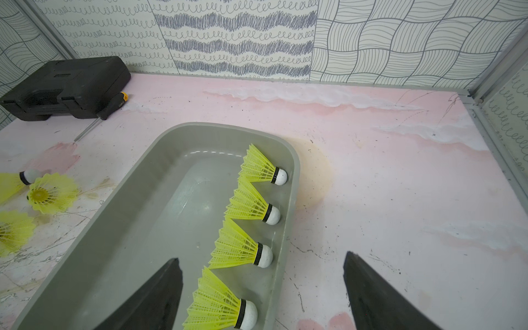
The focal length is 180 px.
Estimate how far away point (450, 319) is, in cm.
21.0
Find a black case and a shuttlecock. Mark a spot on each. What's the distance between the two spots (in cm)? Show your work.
Black case: at (72, 86), depth ≈ 45.1 cm
Shuttlecock: at (259, 170), depth ≈ 29.6 cm
Difference in the image plane ≈ 49.6 cm
Depth difference = 45.1 - 29.6 = 15.5 cm
Distance = √(difference in the image plane² + depth difference²) = √(49.6² + 15.5²) = 52.0 cm
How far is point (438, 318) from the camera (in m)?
0.212
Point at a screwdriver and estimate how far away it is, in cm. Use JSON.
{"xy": [116, 102], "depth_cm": 47.8}
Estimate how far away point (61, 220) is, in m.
0.322
